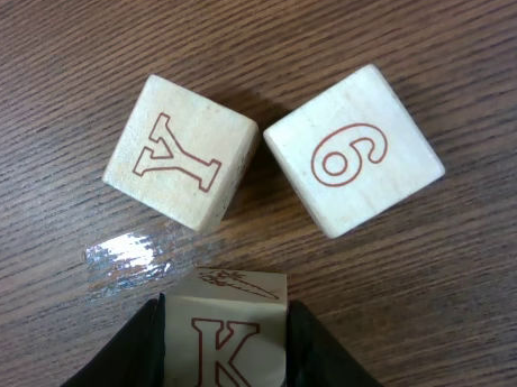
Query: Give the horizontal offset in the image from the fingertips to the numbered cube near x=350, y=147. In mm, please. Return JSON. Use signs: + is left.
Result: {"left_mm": -28}
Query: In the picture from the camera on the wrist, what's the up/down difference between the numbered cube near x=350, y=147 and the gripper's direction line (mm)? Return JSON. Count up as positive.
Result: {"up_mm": 45}
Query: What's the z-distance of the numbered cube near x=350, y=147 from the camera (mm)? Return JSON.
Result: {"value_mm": 82}
